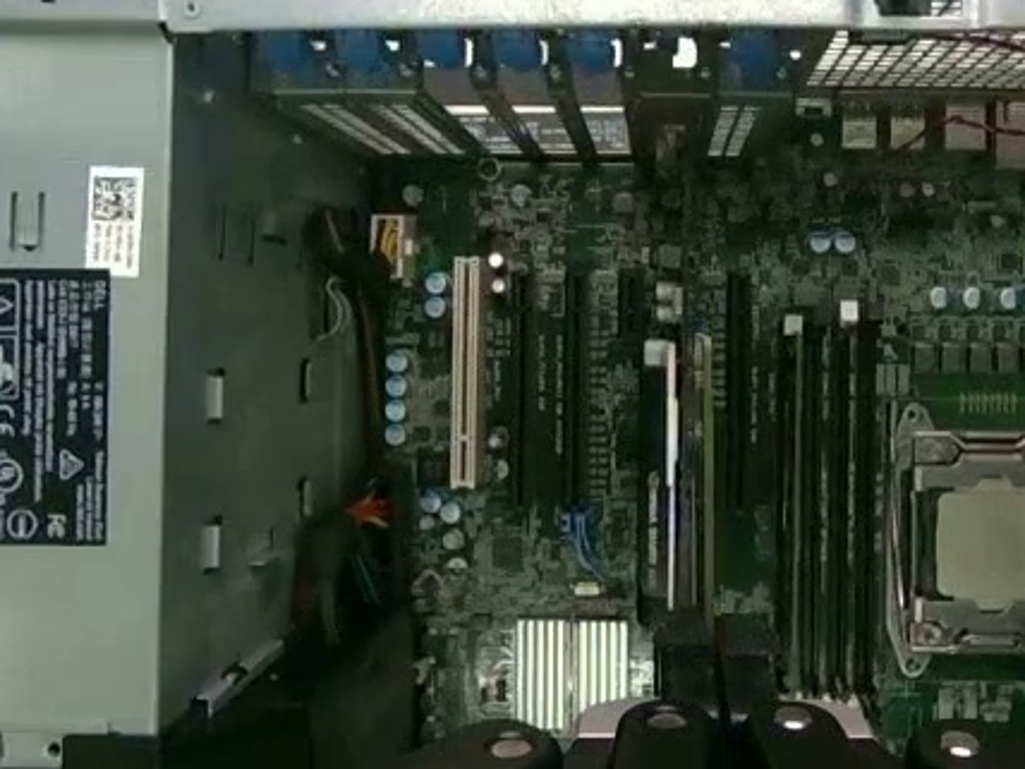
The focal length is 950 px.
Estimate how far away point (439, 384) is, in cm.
36.3
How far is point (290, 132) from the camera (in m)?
0.288
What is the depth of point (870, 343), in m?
0.359
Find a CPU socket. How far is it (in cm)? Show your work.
Pixel: (992, 576)
Endpoints: (984, 431), (994, 651)
Size in pixels = √((994 − 984)² + (651 − 431)²) = 220 px
Physical size ≈ 8.2 cm
Distance from the camera = focal length × physical size / size in pixels = 950 × 8.2 / 220 = 35.4 cm
